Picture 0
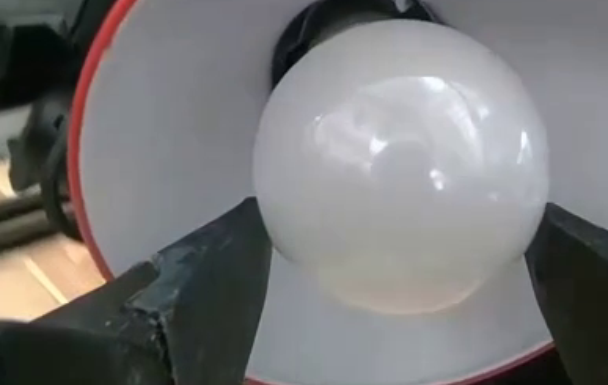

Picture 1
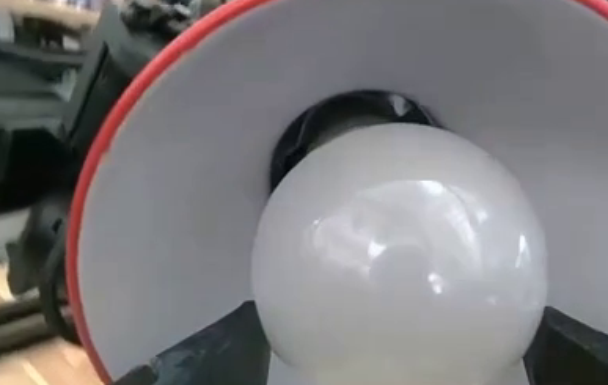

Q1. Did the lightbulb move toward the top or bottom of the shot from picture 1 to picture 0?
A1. top

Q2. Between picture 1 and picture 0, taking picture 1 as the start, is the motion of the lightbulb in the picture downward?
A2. no

